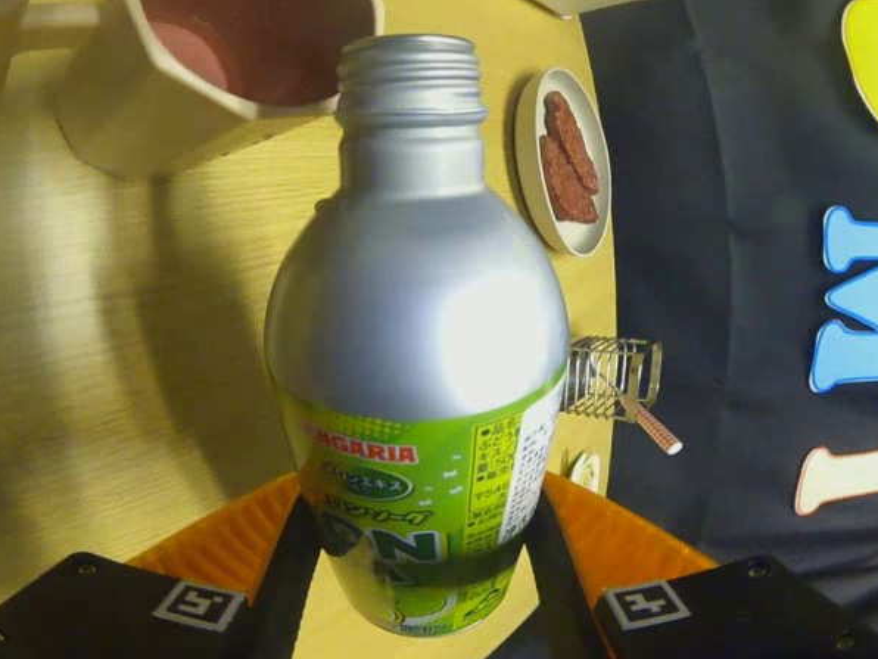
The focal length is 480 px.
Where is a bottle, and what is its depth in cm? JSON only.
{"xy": [420, 328], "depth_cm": 7.6}
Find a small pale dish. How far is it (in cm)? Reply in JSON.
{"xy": [539, 182], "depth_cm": 40.1}
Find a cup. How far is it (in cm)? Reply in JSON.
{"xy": [220, 36], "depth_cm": 18.5}
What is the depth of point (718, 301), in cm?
66.1
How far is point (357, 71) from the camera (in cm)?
7.9
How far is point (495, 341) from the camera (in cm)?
8.0
